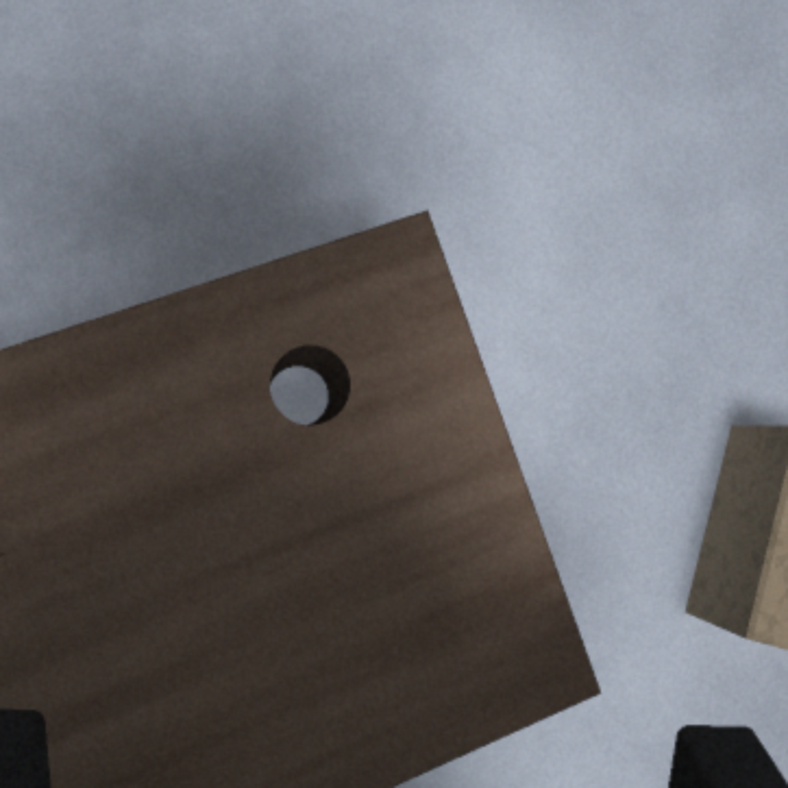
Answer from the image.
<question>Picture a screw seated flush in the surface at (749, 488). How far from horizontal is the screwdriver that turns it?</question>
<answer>0°</answer>
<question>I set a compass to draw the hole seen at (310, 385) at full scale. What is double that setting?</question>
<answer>1.1 cm</answer>
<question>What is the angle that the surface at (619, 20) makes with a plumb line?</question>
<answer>90°</answer>
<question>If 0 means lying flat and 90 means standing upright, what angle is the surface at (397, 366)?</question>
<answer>0°</answer>
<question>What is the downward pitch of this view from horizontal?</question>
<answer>80°</answer>
